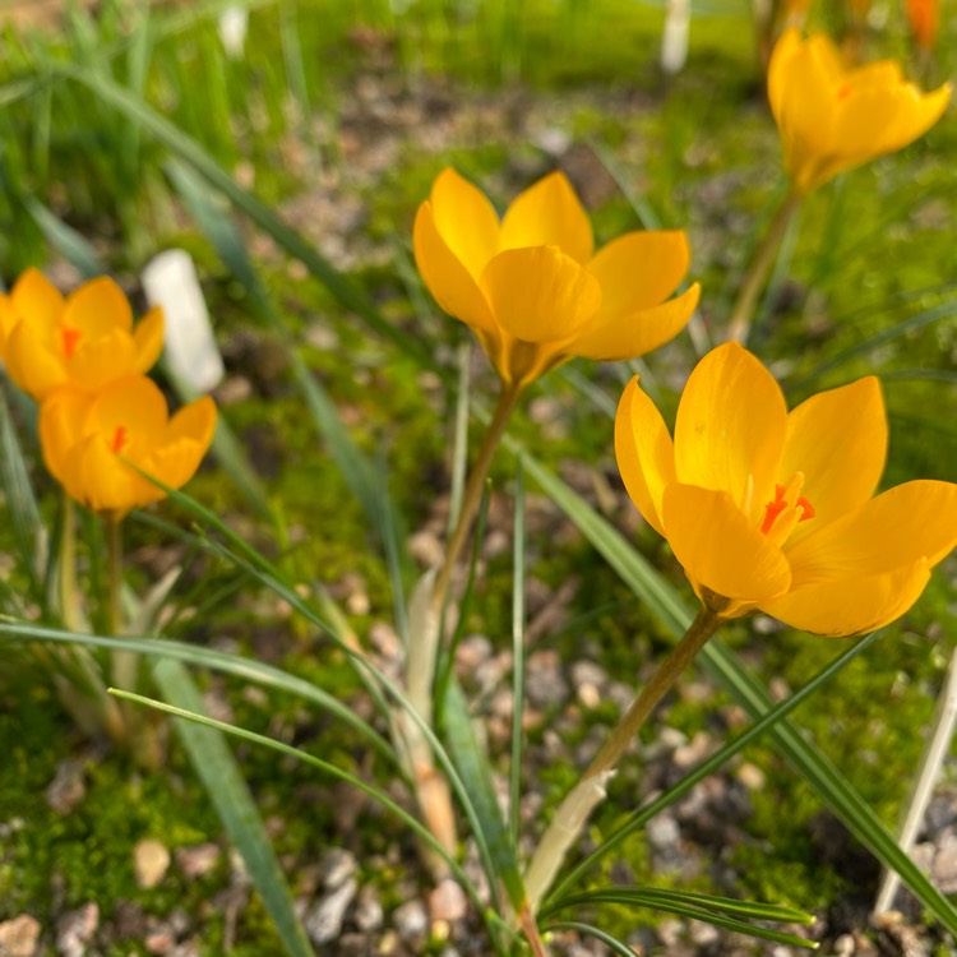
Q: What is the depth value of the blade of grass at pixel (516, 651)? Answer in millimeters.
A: 232
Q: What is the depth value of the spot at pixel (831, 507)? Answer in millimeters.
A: 205
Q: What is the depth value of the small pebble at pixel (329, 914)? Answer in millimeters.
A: 257
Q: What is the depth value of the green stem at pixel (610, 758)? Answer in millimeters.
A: 211
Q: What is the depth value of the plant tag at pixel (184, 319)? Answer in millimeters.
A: 333
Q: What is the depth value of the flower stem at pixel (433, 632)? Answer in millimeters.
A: 248
